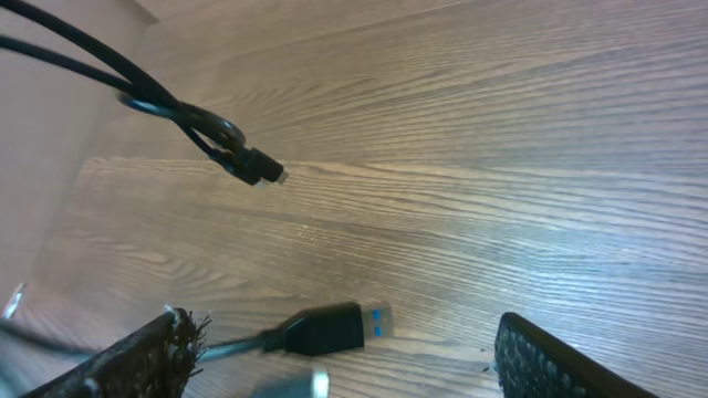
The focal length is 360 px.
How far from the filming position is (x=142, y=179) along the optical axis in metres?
0.66

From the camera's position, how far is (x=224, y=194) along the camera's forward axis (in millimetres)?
527

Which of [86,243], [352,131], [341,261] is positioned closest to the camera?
[341,261]

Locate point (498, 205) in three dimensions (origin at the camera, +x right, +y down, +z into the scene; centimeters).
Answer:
(13.4, 0.7, 32.6)

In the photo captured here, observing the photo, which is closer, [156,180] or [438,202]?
[438,202]

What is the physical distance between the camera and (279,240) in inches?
17.39

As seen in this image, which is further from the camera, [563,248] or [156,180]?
[156,180]

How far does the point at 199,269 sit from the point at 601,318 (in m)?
0.46

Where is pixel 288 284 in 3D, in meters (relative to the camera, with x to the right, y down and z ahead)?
(-0.072, 0.100, 0.412)

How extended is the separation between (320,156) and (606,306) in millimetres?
327

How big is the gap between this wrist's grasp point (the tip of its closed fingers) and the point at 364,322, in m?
0.27

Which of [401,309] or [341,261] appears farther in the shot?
[341,261]

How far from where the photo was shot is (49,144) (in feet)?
2.55

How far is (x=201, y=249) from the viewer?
1.669ft

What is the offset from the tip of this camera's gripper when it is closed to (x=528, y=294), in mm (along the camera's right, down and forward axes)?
(144, 44, 195)

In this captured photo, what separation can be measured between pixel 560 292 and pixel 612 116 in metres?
0.16

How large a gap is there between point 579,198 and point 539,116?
0.09 metres

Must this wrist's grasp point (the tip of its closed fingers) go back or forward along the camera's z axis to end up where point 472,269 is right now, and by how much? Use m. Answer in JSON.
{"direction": "forward", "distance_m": 0.223}

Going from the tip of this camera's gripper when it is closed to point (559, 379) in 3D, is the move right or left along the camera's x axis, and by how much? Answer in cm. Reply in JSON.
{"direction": "right", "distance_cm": 3.9}

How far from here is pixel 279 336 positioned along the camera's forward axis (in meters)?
0.39

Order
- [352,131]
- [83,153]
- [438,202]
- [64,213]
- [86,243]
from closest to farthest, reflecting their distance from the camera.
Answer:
[438,202] → [352,131] → [86,243] → [64,213] → [83,153]

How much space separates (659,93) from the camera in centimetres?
29.3

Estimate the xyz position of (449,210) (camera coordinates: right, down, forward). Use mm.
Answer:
(95, 13, 347)

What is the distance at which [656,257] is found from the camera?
0.26 metres

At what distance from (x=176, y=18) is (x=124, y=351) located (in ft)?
3.20

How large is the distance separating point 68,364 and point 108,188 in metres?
0.32

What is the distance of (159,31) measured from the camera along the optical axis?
2.856ft
